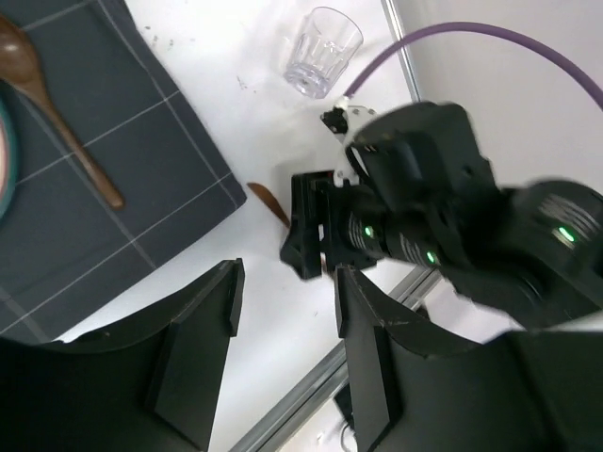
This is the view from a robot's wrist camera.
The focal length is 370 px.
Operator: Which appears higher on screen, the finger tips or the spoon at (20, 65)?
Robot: the spoon at (20, 65)
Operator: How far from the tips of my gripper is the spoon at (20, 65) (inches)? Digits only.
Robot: 10.6
